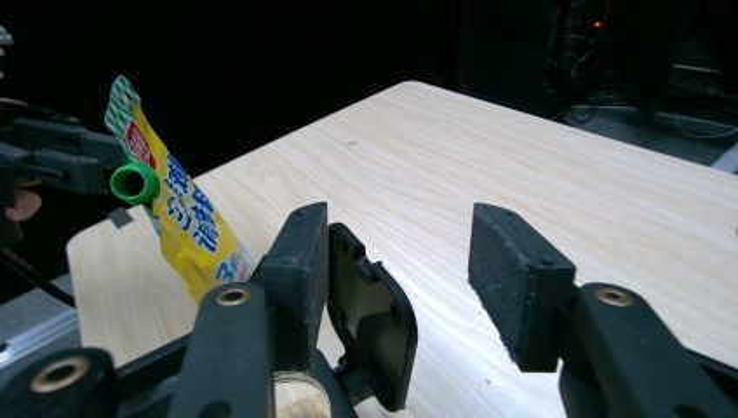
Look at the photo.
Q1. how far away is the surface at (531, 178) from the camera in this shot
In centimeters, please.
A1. roughly 43.6cm

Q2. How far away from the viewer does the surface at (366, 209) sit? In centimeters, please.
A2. roughly 43.5cm

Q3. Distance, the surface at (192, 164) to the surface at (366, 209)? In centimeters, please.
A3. roughly 99.6cm

